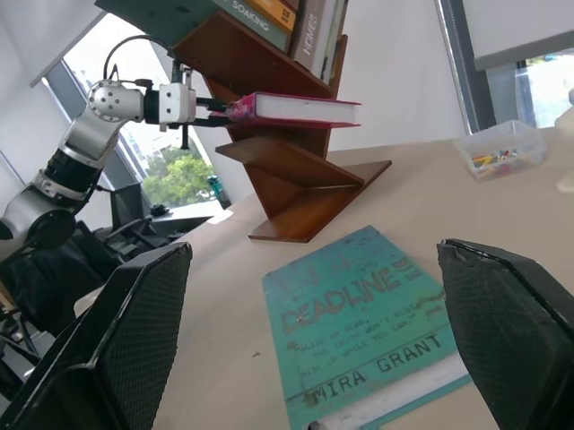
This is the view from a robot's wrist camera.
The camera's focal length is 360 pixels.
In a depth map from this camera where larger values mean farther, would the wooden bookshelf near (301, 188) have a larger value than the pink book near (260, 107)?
Yes.
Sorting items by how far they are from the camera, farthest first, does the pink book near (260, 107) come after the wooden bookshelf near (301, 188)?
Yes.
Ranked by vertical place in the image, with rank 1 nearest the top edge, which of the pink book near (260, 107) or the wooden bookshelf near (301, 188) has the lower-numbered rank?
The pink book.
